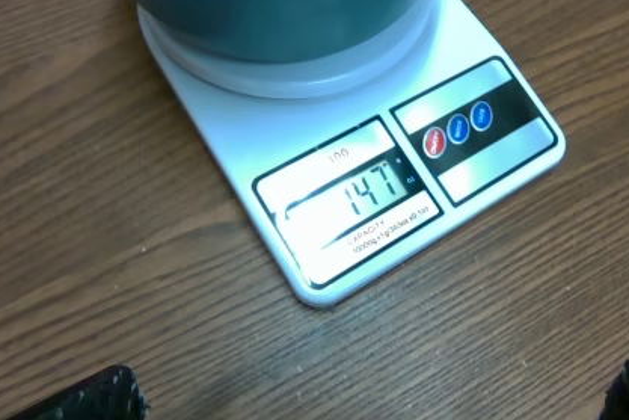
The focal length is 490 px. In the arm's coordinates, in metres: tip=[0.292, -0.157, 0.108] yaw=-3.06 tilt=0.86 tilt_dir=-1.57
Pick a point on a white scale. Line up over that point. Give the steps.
White scale: pixel (374, 139)
Spot straight below the gripper: (352, 412)
Error right in the picture ≈ 0.006 m
Error up in the picture ≈ 0.117 m
Picture right, in the arm's axes = (cos(yaw), sin(yaw)) = (cos(-3.06), sin(-3.06)) = (-0.997, -0.082)
Picture up, in the arm's axes = (-sin(yaw), cos(yaw)) = (0.082, -0.997)
Move = error right × picture right + error up × picture up = 0.006 × (-0.997, -0.082) + 0.117 × (0.082, -0.997) = (0.004, -0.117) m
Target = tip + move = (0.292, -0.157) + (0.004, -0.117) = (0.296, -0.274) m
Distance to move = √(0.004² + (-0.117)²) = 0.117 m
Lined up already (within 0.02 m)? 0.117 ≥ 0.02, so no
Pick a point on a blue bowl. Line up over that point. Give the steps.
Blue bowl: pixel (281, 21)
Spot straight below the gripper: (352, 412)
Error right in the picture ≈ -0.032 m
Error up in the picture ≈ 0.122 m
Picture right, in the arm's axes = (cos(yaw), sin(yaw)) = (cos(-3.06), sin(-3.06)) = (-0.997, -0.082)
Picture up, in the arm's axes = (-sin(yaw), cos(yaw)) = (0.082, -0.997)
Move = error right × picture right + error up × picture up = -0.032 × (-0.997, -0.082) + 0.122 × (0.082, -0.997) = (0.042, -0.119) m
Target = tip + move = (0.292, -0.157) + (0.042, -0.119) = (0.334, -0.276) m
Distance to move = √(0.042² + (-0.119)²) = 0.126 m
Lined up already (within 0.02 m)? 0.126 ≥ 0.02, so no
